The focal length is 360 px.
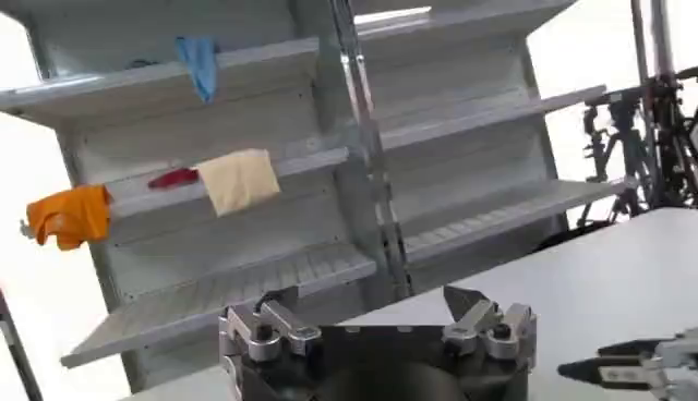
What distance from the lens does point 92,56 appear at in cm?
130.0

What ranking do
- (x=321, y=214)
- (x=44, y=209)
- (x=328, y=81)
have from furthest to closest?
(x=321, y=214), (x=328, y=81), (x=44, y=209)

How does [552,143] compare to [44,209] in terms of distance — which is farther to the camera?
[552,143]

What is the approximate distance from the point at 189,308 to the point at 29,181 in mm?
873

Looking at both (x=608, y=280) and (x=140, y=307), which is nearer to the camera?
(x=608, y=280)

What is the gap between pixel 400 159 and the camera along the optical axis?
1.50 meters

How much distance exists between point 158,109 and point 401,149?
94.1 cm

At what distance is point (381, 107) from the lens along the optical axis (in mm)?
1499

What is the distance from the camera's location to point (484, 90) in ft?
5.28

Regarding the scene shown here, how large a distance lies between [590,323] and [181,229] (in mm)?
1264

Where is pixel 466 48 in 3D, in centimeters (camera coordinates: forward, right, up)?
(156.8, 50.8, 68.6)

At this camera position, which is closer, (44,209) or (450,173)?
(44,209)

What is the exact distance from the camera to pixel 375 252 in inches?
43.38

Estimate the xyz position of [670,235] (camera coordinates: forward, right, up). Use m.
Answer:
(0.666, 0.597, -0.057)

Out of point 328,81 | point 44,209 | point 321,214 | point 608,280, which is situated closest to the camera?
point 608,280

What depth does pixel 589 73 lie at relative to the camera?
174.3 centimetres

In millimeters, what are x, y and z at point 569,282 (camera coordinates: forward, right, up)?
(579, 356, -126)

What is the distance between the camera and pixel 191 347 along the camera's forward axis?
1329 millimetres

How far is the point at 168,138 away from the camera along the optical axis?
133.1 centimetres

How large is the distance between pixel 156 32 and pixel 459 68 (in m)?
1.23

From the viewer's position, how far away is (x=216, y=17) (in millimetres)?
1381

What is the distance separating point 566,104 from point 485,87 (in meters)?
0.40

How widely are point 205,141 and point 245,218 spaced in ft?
1.09
